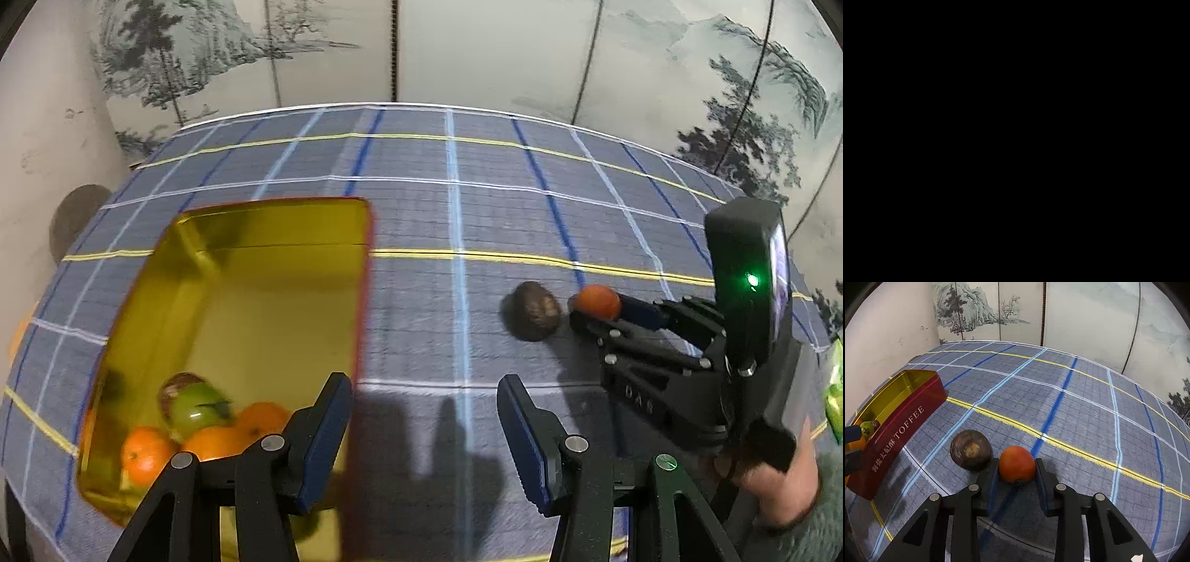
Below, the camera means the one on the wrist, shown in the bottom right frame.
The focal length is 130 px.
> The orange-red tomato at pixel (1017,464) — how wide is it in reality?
about 2.9 centimeters
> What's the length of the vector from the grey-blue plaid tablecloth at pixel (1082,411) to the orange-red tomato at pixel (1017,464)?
about 13.7 centimeters
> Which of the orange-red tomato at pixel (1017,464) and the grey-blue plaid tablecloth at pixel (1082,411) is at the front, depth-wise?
the orange-red tomato
